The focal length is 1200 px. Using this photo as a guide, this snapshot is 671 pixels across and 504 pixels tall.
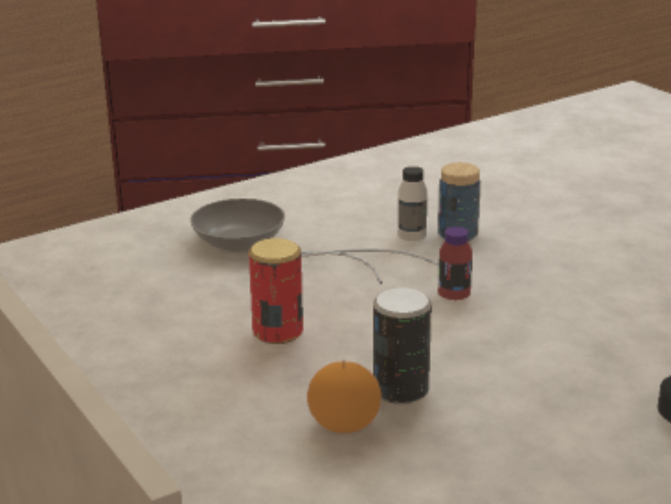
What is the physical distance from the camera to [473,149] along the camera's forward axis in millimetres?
2109

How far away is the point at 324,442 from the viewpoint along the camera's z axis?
1.329 metres

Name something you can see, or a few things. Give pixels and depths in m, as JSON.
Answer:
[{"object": "bowl", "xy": [238, 223], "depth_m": 1.831}, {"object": "bottle", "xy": [454, 265], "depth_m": 1.599}, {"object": "can", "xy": [276, 291], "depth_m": 1.483}]

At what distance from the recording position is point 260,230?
181.4 centimetres

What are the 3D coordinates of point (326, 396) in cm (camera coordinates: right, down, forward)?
(-1.0, 15.8, 130.7)

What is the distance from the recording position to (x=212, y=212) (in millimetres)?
1824

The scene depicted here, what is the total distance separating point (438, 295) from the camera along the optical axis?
1635 millimetres

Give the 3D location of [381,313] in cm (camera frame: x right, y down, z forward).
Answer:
(5.1, 6.9, 135.2)

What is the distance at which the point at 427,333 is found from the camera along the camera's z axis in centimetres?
136.9

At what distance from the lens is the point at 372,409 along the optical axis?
131.7 centimetres

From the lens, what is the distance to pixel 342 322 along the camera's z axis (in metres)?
1.570
